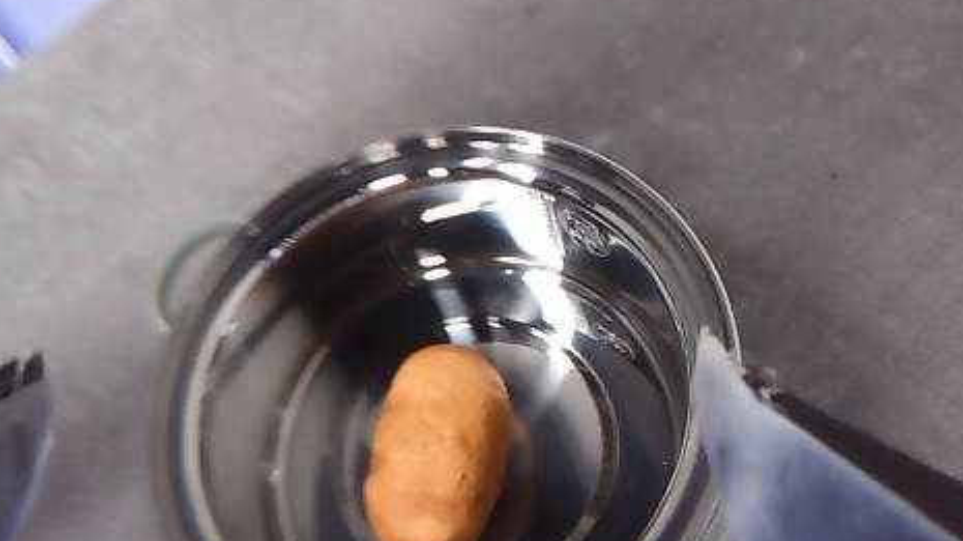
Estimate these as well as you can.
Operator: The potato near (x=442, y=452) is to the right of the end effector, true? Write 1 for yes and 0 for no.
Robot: 1
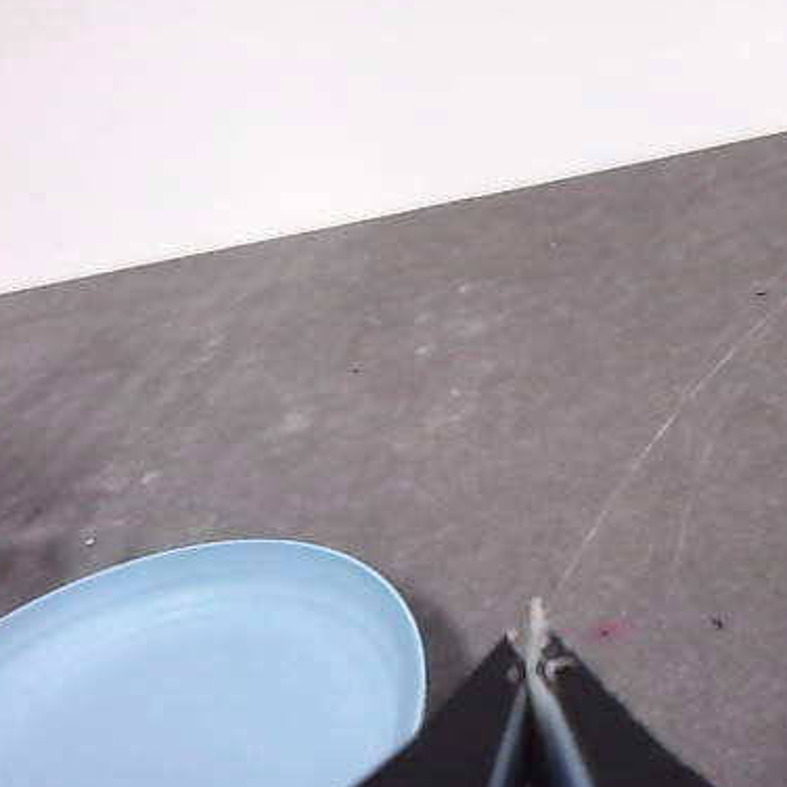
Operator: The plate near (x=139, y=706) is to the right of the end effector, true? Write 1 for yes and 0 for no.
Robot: 0
